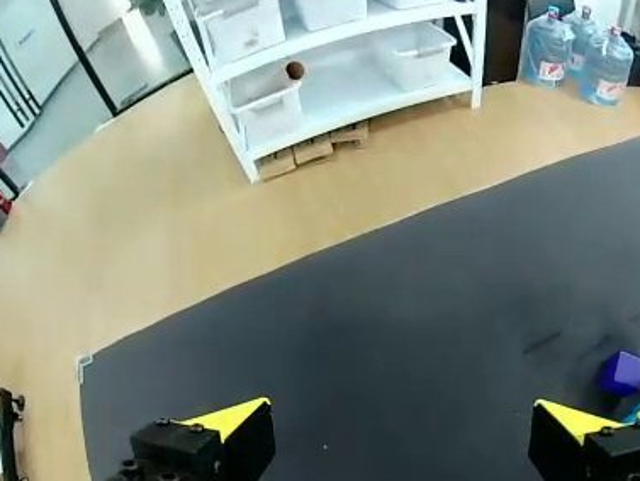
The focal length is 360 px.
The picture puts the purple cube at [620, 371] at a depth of 0.20 metres.
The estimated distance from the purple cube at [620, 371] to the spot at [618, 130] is 1.71 metres.
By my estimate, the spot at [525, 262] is 0.32 metres from the camera.
